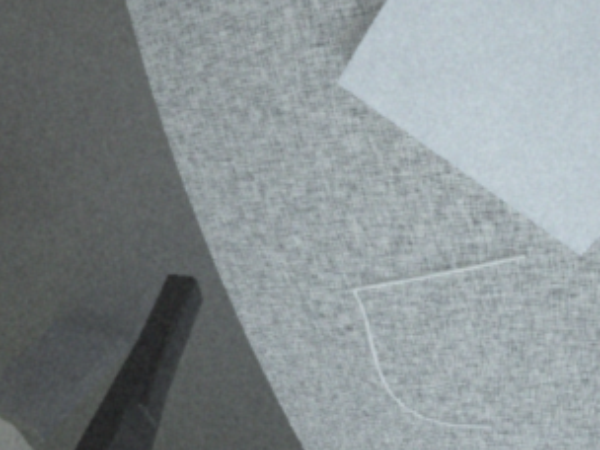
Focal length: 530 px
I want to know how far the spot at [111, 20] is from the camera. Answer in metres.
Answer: It's roughly 1.443 m from the lens.
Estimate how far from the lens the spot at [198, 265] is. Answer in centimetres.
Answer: About 178.7 cm.
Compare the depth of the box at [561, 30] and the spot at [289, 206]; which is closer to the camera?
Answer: The box at [561, 30] is the nearer one.
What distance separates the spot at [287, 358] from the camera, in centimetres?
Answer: I'd say 64.9 cm.
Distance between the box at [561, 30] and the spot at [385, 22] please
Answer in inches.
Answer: Looks like 4.9 in.
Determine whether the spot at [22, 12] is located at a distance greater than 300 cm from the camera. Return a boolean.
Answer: False
